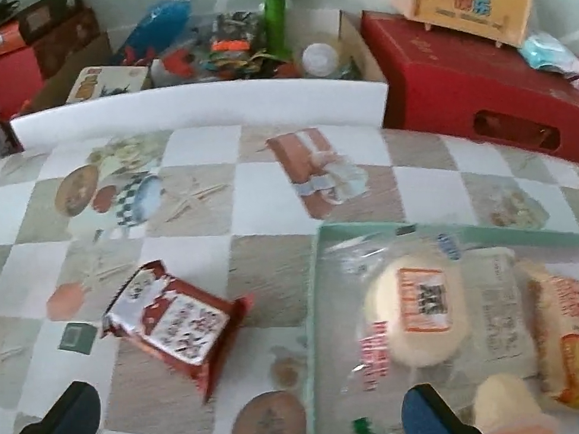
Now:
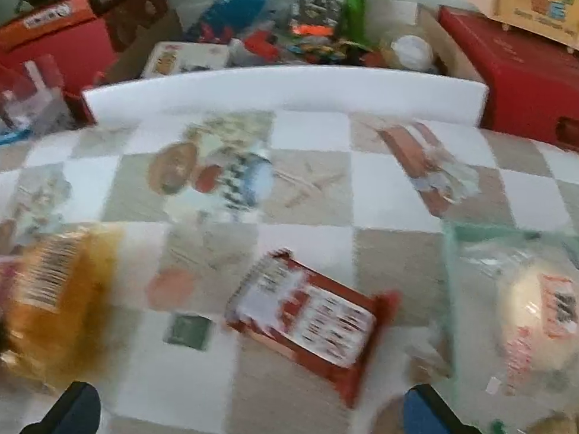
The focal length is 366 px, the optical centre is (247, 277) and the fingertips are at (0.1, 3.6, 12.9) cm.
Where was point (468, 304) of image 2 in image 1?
[330, 302]
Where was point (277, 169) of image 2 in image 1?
[166, 185]
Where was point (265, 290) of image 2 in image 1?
[132, 298]
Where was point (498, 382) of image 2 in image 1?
[355, 379]
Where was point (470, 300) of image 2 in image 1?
[333, 298]
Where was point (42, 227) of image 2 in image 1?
out of view
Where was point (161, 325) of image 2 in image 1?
[56, 333]
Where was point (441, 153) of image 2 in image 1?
[331, 157]
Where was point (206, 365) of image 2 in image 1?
[89, 367]
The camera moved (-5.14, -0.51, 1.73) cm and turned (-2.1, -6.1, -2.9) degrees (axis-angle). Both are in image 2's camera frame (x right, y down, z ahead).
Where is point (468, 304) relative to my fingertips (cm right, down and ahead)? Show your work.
Same point in image 1: (330, 302)
Lens distortion: too large to triangulate
Estimated depth ~ 15.8 cm
Right of the camera ~ 11.0 cm
Down from the camera ~ 1.3 cm
From the fingertips = (right, down, depth) - fingertips = (11.0, 1.3, 15.8) - (0.1, 3.6, 12.9) = (10.9, -2.3, 2.9) cm
If I closed now, would that point be between the fingertips? no
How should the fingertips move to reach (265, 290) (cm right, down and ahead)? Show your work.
Same point in image 1: (132, 298)
Lens distortion: small
Without the rotation = (132, 298) rotated by (2.1, 6.1, 2.9) degrees = (173, 279)
Disparity in x = 173 - 265 = -92 px
Pixels from centre = 173 - 247 = -74 px
Depth = (focal length * move right - pixels from centre * move ahead) / disparity = (366 * (-5.14) - (-74) * 1.73) / (-92) = (-1881.24 - (-128.02)) / (-92) = -1753.22 / (-92) = 19.1 cm
Right of the camera = (x - centre x) * depth / focal length = (265 - 247) * 19.1 / 366 = 0.9 cm
Down from the camera = (y - centre y) * depth / focal length = (290 - 277) * 19.1 / 366 = 0.7 cm
From the fingertips = (right, down, depth) - fingertips = (0.9, 0.7, 19.1) - (0.1, 3.6, 12.9) = (0.8, -2.9, 6.2) cm
If I closed now, would that point be between the fingertips? no
